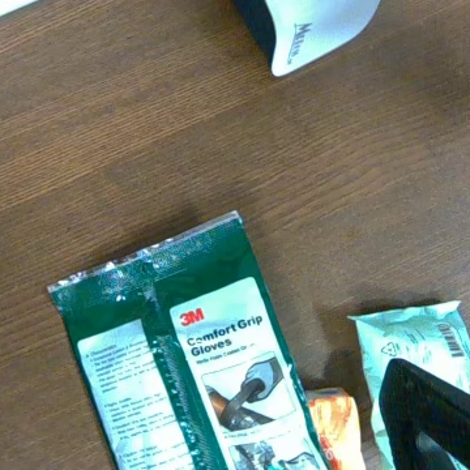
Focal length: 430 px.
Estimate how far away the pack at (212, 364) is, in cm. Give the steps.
Real size ≈ 13.2 cm
Opposite edges: (96, 407), (283, 338)
Apparent size = √((283 - 96)² + (407 - 338)²) = 199 px
Depth = focal length × real size / apparent size = 430 × 13.2 / 199 = 28.5 cm
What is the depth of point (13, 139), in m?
0.322
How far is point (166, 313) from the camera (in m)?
0.279
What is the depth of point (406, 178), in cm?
31.8
